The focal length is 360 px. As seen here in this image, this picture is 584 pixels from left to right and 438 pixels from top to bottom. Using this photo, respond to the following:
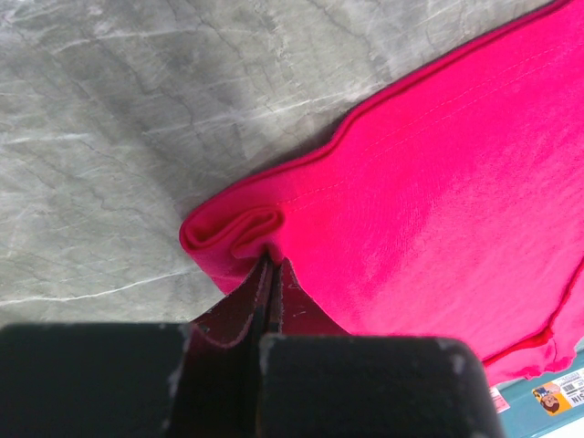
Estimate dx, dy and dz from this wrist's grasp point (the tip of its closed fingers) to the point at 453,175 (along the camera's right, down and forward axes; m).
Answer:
(0.078, -0.038, 0.010)

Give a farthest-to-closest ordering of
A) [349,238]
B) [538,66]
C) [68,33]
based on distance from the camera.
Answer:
[349,238]
[538,66]
[68,33]

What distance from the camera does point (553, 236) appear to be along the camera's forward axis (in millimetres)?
242

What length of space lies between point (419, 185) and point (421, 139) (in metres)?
0.026

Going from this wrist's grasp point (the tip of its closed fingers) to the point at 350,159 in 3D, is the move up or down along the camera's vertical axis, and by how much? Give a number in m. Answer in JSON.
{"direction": "up", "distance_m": 0.040}

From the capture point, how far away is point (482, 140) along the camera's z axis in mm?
149

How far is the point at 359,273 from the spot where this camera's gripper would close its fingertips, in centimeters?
6.1

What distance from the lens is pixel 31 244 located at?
0.115 m

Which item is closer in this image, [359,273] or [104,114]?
[104,114]

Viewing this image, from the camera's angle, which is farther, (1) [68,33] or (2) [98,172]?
(2) [98,172]

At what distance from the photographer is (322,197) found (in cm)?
14.1

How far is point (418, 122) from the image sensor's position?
0.130 m

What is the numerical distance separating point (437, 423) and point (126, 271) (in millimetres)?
132

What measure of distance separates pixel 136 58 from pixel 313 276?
0.124 m

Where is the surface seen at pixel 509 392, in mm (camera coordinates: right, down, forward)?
(418, 327, 673)

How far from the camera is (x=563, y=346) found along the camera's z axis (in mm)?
479

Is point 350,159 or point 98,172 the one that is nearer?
point 98,172

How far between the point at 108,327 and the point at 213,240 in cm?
10.2

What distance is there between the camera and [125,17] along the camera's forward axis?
81mm

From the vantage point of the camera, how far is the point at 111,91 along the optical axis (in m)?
0.091

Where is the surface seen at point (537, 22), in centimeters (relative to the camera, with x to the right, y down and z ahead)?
(8.0, -6.5, 11.5)

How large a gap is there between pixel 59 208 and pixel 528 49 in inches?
6.43

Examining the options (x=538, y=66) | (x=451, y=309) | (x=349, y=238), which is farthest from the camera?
(x=451, y=309)

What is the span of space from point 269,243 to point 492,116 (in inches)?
4.00

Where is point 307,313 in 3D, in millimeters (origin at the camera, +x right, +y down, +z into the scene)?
(4, 23, 88)

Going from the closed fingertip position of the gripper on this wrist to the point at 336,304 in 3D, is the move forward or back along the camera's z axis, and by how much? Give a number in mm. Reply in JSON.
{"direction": "forward", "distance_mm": 57}

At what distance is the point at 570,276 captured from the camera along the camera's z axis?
0.315 meters
